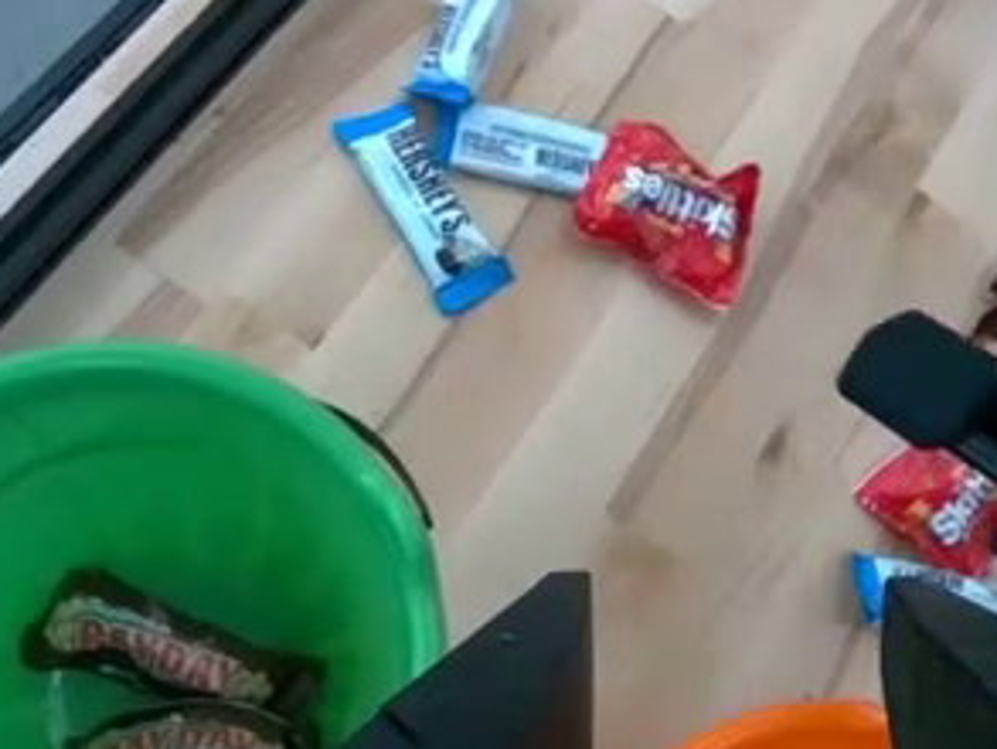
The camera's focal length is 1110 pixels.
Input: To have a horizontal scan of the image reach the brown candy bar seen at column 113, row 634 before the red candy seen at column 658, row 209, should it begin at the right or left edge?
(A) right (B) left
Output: B
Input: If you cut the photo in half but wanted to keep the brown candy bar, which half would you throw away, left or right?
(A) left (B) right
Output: B
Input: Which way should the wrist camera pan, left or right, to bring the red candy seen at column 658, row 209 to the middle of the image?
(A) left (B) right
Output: B
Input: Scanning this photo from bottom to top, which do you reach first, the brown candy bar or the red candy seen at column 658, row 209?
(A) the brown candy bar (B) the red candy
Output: A
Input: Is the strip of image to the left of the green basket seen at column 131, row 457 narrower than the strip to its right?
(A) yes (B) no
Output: A
